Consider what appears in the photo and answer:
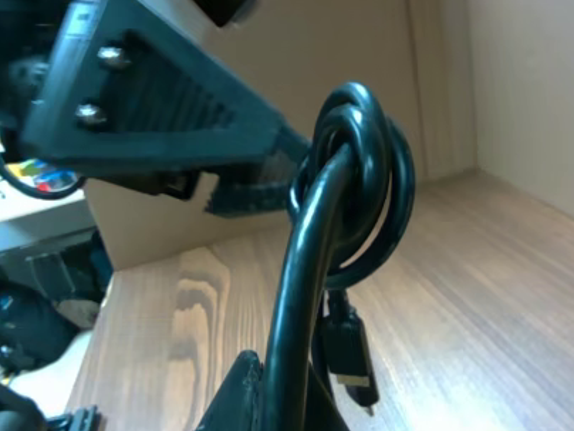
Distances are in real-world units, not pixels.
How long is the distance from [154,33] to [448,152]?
0.887 m

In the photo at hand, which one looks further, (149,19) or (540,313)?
(540,313)

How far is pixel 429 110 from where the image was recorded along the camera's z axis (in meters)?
0.908

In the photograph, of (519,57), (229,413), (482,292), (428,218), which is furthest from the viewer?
(428,218)

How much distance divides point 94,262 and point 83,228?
0.176m

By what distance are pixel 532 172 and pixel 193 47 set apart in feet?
2.584

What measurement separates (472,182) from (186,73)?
87.1 cm

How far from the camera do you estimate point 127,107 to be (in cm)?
15.0

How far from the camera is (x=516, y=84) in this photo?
76.4 centimetres

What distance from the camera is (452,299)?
0.629 m

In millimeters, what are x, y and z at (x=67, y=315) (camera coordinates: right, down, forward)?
(-1114, 504, 2314)

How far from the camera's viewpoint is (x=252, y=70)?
832 mm

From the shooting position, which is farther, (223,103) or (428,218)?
(428,218)

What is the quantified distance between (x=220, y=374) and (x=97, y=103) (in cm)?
51.5

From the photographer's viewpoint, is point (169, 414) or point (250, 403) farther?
point (169, 414)

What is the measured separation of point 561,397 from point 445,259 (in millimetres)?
277

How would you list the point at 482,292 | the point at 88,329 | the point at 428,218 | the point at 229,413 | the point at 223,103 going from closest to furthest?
1. the point at 229,413
2. the point at 223,103
3. the point at 482,292
4. the point at 428,218
5. the point at 88,329

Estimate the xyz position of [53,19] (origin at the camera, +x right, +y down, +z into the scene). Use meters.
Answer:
(-0.116, -0.097, 0.221)

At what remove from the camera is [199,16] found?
211mm

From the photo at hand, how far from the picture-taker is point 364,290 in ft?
2.264

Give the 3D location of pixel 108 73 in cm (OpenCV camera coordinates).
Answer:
(-5.9, -4.7, 14.9)

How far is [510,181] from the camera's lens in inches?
34.23

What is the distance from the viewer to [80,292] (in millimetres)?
2310
